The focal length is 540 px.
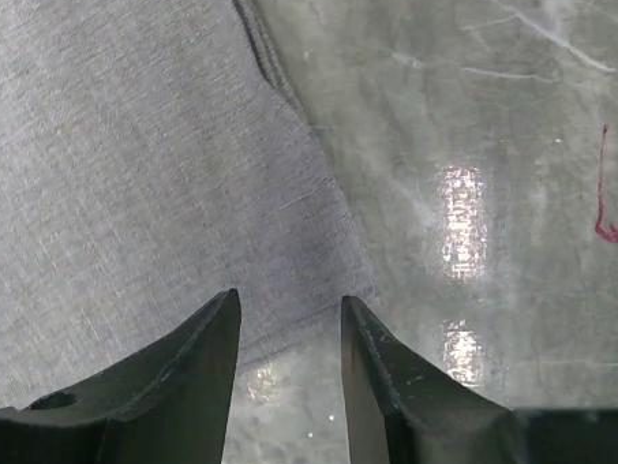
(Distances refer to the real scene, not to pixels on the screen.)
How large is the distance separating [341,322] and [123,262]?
8.1cm

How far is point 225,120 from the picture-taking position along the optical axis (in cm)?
18.1

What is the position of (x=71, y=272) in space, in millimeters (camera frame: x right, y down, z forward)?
(-86, 15, 192)

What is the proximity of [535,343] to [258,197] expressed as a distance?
0.112 meters

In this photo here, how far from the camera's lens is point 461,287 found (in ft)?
0.620

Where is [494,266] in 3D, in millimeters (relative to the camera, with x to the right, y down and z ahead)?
(65, 12, 187)

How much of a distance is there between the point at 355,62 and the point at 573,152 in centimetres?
8.0

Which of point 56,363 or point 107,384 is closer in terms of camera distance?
point 107,384

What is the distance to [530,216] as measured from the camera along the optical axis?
0.184 m

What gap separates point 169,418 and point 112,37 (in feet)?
0.462

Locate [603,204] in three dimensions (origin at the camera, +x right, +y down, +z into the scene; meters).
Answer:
(0.101, -0.010, 0.183)

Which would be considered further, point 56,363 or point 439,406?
point 56,363

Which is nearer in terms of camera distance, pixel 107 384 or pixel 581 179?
pixel 107 384

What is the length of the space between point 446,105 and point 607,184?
0.203 feet

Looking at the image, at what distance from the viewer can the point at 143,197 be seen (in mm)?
186

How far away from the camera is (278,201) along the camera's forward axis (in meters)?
0.185

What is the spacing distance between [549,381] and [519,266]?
45 millimetres

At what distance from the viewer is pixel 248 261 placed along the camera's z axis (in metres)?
0.189

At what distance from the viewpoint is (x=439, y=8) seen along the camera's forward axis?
0.575 feet

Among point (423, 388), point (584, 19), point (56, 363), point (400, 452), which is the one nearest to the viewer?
point (400, 452)

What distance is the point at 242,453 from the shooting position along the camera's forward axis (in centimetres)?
20.3

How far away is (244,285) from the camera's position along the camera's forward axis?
190 mm

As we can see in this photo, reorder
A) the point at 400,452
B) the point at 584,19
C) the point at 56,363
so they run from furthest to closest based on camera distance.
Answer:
the point at 56,363 → the point at 584,19 → the point at 400,452
